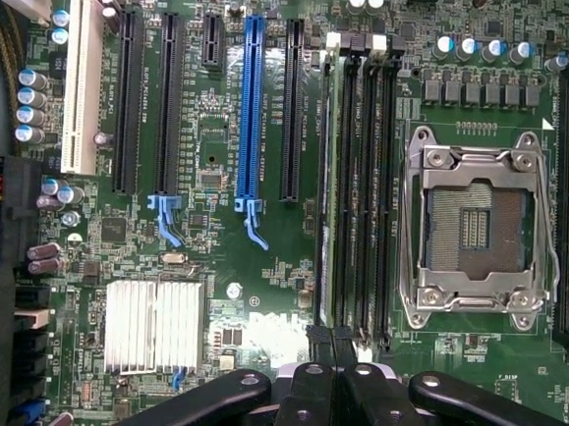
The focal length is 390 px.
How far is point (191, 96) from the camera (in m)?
0.196
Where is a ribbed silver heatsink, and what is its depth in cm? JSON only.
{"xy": [155, 323], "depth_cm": 18.4}
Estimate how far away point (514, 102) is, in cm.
19.5
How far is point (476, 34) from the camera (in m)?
0.202
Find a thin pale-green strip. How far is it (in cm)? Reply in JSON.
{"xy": [332, 181], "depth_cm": 18.7}
